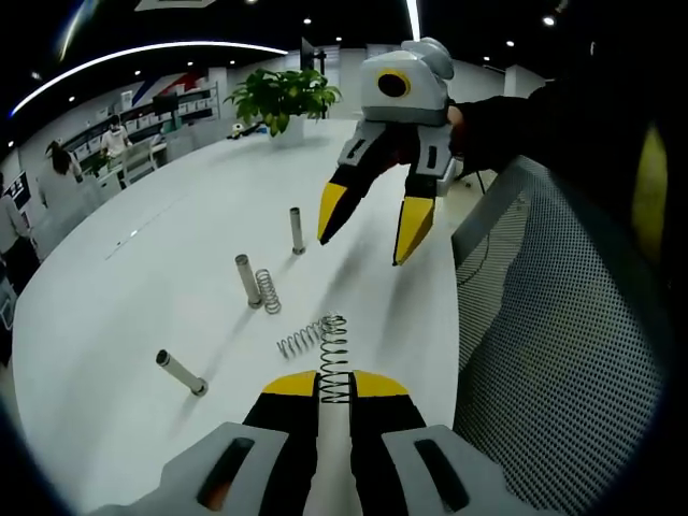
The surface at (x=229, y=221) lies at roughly 13 in from the camera.
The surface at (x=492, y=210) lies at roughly 10 in from the camera.
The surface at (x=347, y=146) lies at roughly 7 in from the camera.
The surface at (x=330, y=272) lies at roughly 10 in from the camera.
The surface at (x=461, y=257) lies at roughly 11 in from the camera.
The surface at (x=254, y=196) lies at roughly 16 in from the camera.
